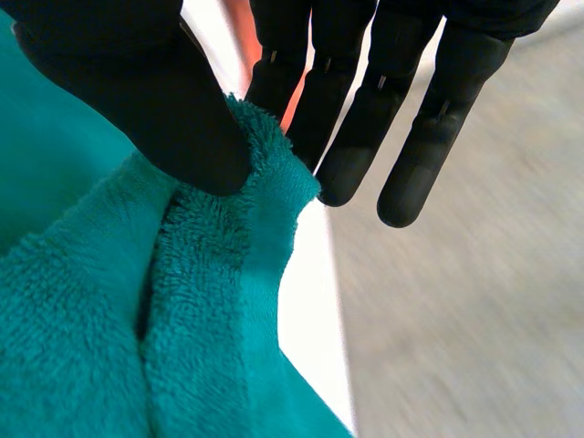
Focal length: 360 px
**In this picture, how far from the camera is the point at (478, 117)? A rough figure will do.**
76 cm

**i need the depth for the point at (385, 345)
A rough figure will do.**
63 cm

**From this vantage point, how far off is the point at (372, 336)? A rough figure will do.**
65 cm

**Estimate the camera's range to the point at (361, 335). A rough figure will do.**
65 cm

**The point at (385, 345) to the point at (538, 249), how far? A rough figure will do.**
30 cm

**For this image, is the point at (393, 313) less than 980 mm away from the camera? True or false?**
True

